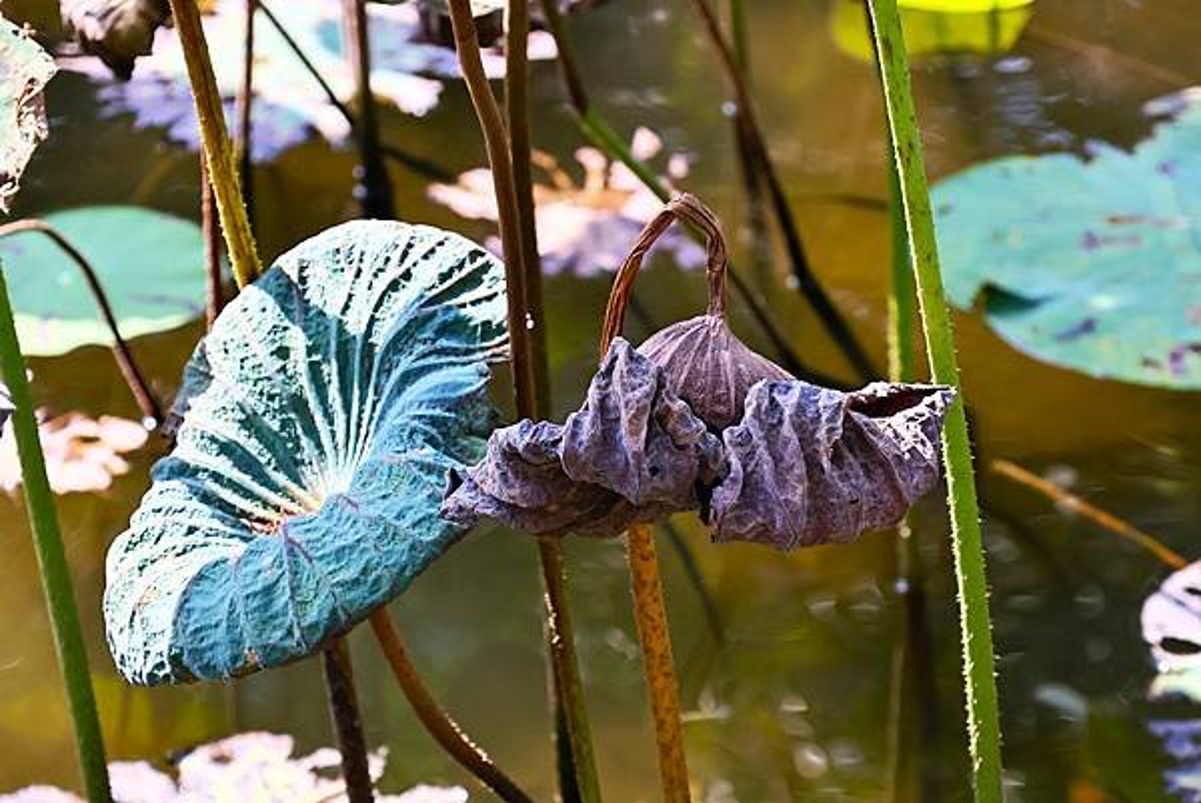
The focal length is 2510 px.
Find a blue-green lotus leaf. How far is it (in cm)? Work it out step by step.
Pixel: (309, 455)
Edge pixels: (149, 683), (453, 235)
Size in pixels = √((453 - 149)² + (683 - 235)²) = 541 px
Physical size ≈ 27.0 cm
Depth = focal length · physical size / size in pixels = 2510 · 27.0 / 541 = 125.3 cm
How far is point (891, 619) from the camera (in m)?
1.74
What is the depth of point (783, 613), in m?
1.75
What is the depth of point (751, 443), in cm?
106.5
